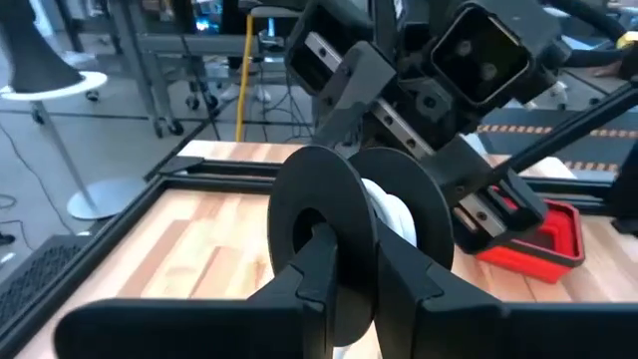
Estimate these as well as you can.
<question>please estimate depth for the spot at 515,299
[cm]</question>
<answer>36.8 centimeters</answer>
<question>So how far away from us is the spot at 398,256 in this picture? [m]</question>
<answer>0.078 meters</answer>
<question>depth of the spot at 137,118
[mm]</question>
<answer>2725 millimeters</answer>
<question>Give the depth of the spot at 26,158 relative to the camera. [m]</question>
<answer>2.177 meters</answer>
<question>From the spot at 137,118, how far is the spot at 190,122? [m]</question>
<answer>0.509 meters</answer>
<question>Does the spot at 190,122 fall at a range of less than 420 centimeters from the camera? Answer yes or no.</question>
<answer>yes</answer>
